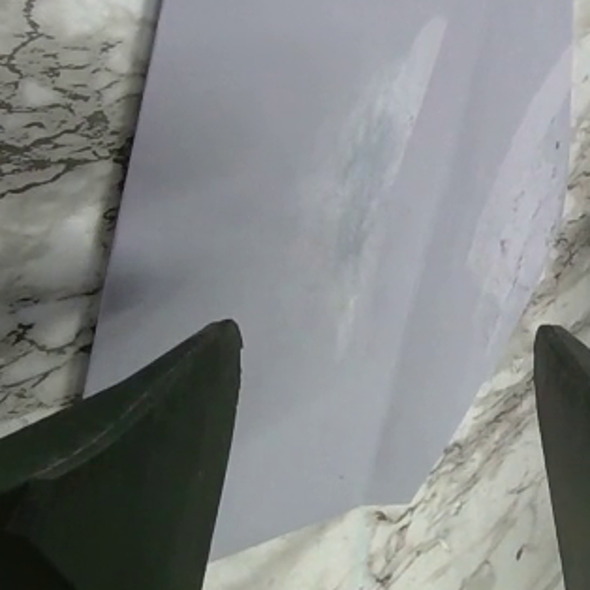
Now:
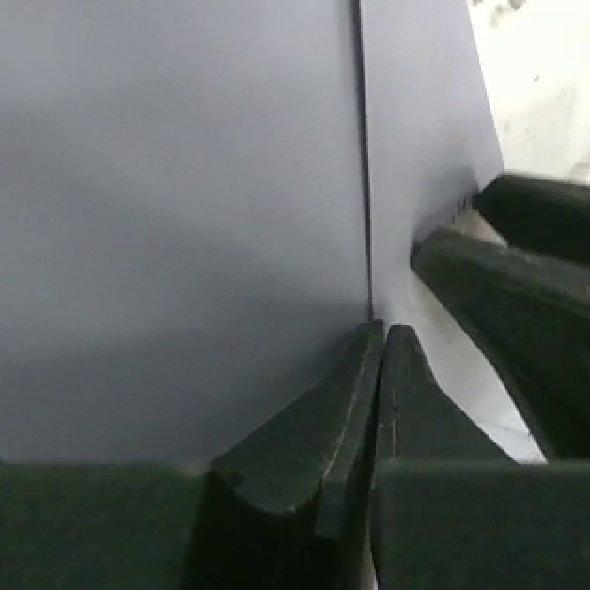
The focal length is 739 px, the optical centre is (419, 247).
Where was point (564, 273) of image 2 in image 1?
moved
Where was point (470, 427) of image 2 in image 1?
on the gripper
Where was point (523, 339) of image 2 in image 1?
moved
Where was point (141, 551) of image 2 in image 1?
on the gripper
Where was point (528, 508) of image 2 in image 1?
on the gripper
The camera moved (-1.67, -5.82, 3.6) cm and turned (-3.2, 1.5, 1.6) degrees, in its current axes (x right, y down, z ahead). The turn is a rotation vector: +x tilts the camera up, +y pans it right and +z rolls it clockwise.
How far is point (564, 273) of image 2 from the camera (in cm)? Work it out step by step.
Match in image 1: it moved, so can't triangulate
Depth by eye ≈ 13.8 cm
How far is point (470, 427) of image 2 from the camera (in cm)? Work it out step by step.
Match in image 1: it moves with the camera, so can't triangulate
Depth by eye ≈ 9.2 cm
